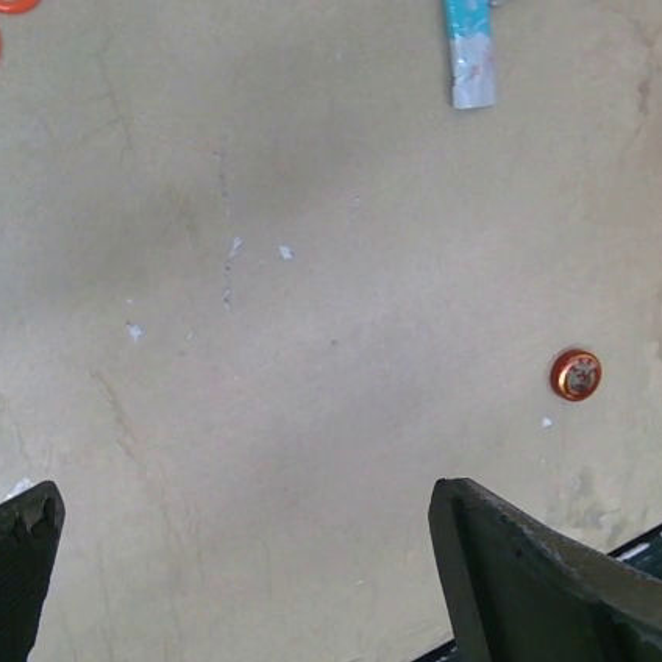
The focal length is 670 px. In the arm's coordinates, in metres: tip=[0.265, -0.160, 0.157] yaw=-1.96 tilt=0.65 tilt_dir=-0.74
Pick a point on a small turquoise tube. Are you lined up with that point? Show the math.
Small turquoise tube: pixel (480, 74)
Going straight down, the gripper lands at: (186, 365)
Gap right in the image ≈ 0.126 m
Gap up in the image ≈ 0.123 m
Image right, in the arm's axes = (cos(yaw), sin(yaw)) = (cos(-1.96), sin(-1.96)) = (-0.379, -0.925)
Image up, in the arm's axes = (-sin(yaw), cos(yaw)) = (0.925, -0.379)
Move = gap right * image right + gap up * image up = 0.126 * (-0.379, -0.925) + 0.123 * (0.925, -0.379) = (0.066, -0.163) m
New position = tip + move = (0.265, -0.160) + (0.066, -0.163) = (0.331, -0.323) m
Distance to move = sqrt(0.066^2 + (-0.163)^2) = 0.176 m
Lined up (within 0.02 m)? 0.176 >= 0.02, so no
